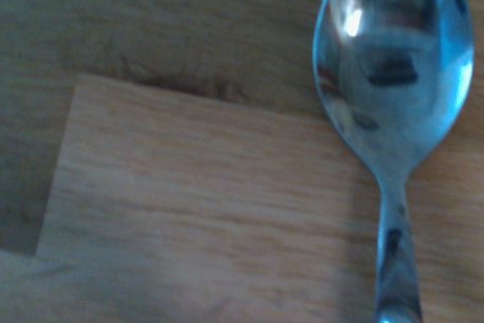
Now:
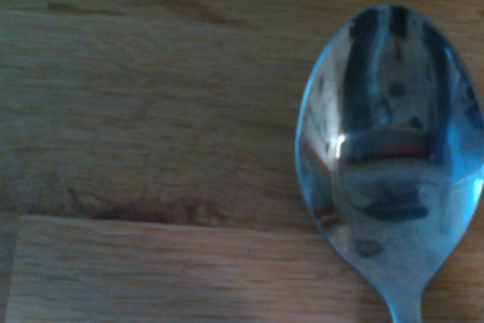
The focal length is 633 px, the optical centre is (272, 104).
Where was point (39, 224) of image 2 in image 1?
[93, 83]
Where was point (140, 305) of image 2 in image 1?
[172, 159]
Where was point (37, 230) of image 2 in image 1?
[91, 87]
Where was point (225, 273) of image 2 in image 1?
[245, 141]
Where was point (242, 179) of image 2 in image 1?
[267, 67]
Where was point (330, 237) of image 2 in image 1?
[337, 114]
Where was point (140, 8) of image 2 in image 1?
out of view
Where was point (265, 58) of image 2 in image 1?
out of view
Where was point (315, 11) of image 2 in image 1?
out of view
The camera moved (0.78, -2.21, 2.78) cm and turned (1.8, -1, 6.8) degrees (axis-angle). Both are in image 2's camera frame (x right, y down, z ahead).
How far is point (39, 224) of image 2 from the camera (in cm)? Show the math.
In image 1: (93, 83)
Lens distortion: small
Without the rotation = (93, 83) rotated by (-1.8, 1, -6.8) degrees = (105, 123)
Disparity in y = 123 − 224 = -101 px
Pixels from centre = 123 − 104 = 19 px
Depth = (focal length × move down − pixels from centre × move ahead) ÷ disparity = (633 × (-2.21) − 19 × 2.78) ÷ (-101) = (-1398.93 − 52.82) ÷ (-101) = -1451.75 ÷ (-101) = 14.4 cm
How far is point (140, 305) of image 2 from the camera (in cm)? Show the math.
In image 1: (172, 159)
Lens distortion: small
Without the rotation = (172, 159) rotated by (-1.8, 1, -6.8) degrees = (191, 190)
Disparity in y = 190 − 305 = -115 px
Pixels from centre = 190 − 104 = 86 px
Depth = (focal length × move down − pixels from centre × move ahead) ÷ disparity = (633 × (-2.21) − 86 × 2.78) ÷ (-115) = (-1398.93 − 239.08) ÷ (-115) = -1638.01 ÷ (-115) = 14.2 cm
